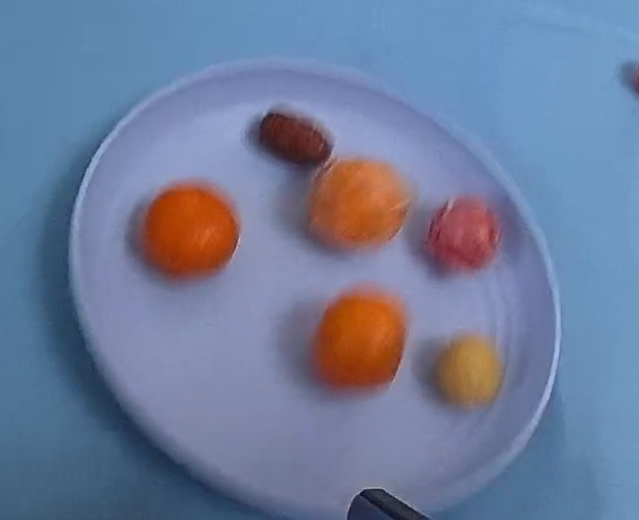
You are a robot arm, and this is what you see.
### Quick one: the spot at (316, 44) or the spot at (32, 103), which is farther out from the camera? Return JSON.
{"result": "spot at (316, 44)"}

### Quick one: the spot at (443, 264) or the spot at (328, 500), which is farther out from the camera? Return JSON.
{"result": "spot at (443, 264)"}

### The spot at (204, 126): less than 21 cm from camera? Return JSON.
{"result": false}

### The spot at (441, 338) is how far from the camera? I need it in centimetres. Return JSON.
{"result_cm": 29.6}

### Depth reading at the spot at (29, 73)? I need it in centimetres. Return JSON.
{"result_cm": 31.1}

